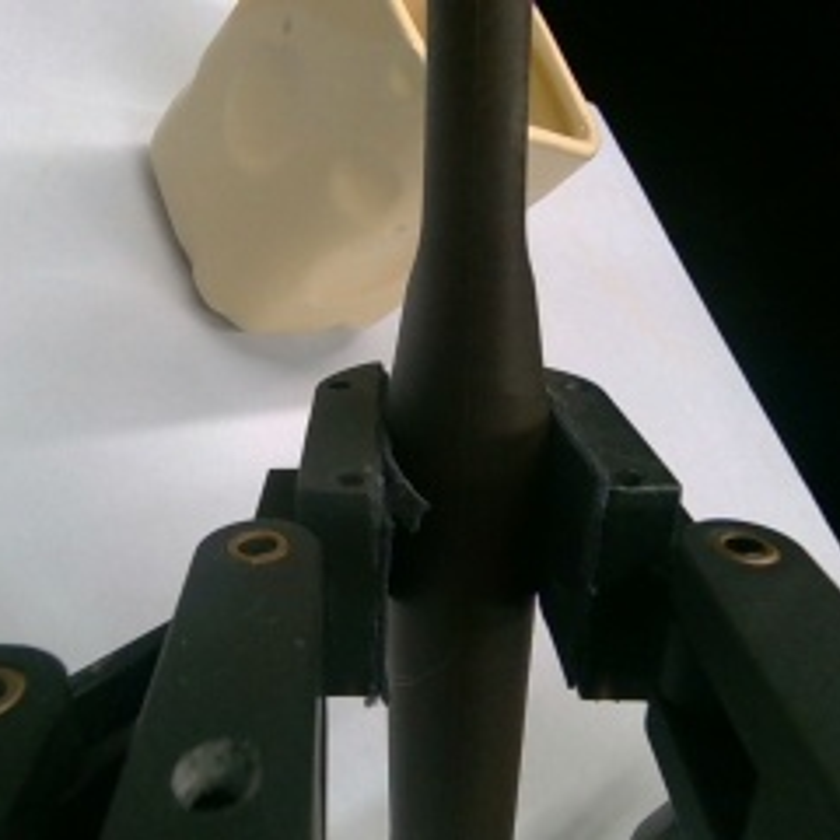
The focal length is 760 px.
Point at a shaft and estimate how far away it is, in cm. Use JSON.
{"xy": [470, 456], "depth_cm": 8.7}
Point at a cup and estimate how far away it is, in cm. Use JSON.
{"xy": [309, 194], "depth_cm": 19.8}
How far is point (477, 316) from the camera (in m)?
0.084
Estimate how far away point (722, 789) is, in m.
0.068
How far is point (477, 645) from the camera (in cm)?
9.3
